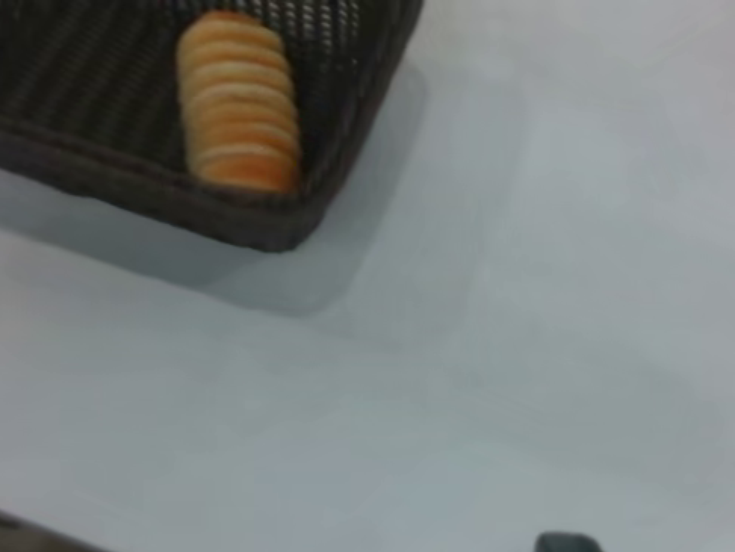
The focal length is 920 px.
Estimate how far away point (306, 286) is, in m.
0.519
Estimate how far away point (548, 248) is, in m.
0.527
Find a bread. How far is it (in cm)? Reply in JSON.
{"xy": [238, 106], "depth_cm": 49.2}
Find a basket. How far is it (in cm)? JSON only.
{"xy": [53, 91], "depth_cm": 57.0}
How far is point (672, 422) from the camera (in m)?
0.482
